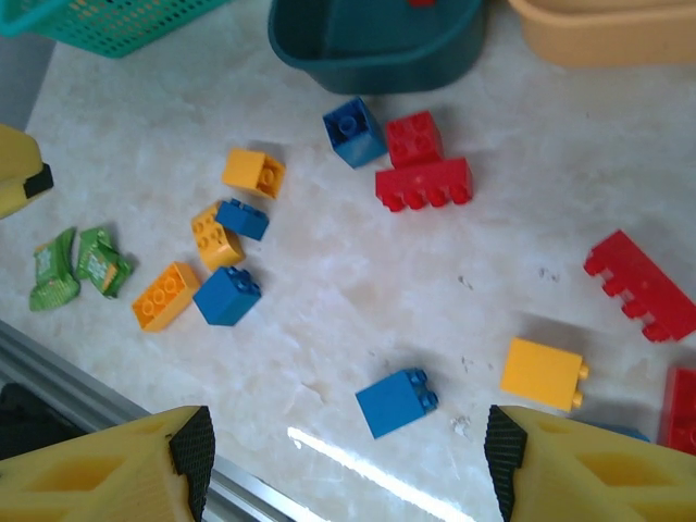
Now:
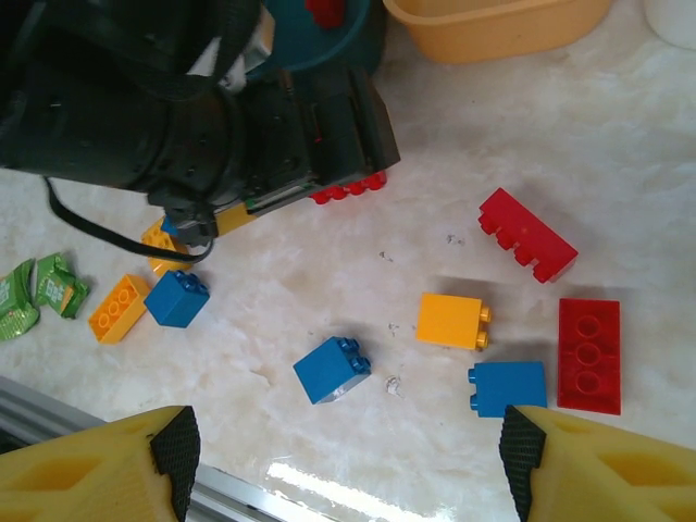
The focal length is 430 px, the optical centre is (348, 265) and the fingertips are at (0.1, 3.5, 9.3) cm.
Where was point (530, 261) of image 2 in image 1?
[641, 315]
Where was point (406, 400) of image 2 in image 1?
[474, 444]
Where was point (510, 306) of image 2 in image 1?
[607, 359]
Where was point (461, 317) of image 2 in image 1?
[557, 373]
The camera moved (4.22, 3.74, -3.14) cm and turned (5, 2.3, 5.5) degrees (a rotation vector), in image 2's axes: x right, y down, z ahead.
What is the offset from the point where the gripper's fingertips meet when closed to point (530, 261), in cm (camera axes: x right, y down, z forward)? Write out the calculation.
In image 1: (641, 315)
Lens distortion: small
Corrected for the turn = (641, 315) rotated by (-5, -2.3, -5.5) degrees = (625, 324)
Parallax in x = 625 - 530 = 95 px
Pixels from centre = 625 - 348 = 277 px
Depth = (focal length * move right - pixels from centre * move ahead) / parallax = (430 * 4.22 - 277 * (-3.14)) / 95 = (1814.6 - (-869.78)) / 95 = 2684.38 / 95 = 28.3 cm
Right of the camera = (x - centre x) * depth / focal length = (530 - 348) * 28.3 / 430 = 12.0 cm
Down from the camera = (y - centre y) * depth / focal length = (261 - 265) * 28.3 / 430 = -0.3 cm
Offset = (right, down, depth) - fingertips = (12.0, -0.3, 28.3) - (0.1, 3.5, 9.3) = (11.9, -3.8, 19.0) cm
Between the fingers? no
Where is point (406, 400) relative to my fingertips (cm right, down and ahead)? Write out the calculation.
In image 1: (474, 444)
Lens distortion: small
Corrected for the turn = (474, 444) rotated by (-5, -2.3, -5.5) degrees = (479, 475)
Parallax in y = 475 - 400 = 75 px
Pixels from centre = 475 - 265 = 210 px
Depth = (focal length * move down - pixels from centre * move ahead) / parallax = (430 * 3.74 - 210 * (-3.14)) / 75 = (1608.2 - (-659.4)) / 75 = 2267.6 / 75 = 30.2 cm
Right of the camera = (x - centre x) * depth / focal length = (406 - 348) * 30.2 / 430 = 4.1 cm
Down from the camera = (y - centre y) * depth / focal length = (400 - 265) * 30.2 / 430 = 9.5 cm
Offset = (right, down, depth) - fingertips = (4.1, 9.5, 30.2) - (0.1, 3.5, 9.3) = (4.0, 6.0, 20.9) cm
Between the fingers? no
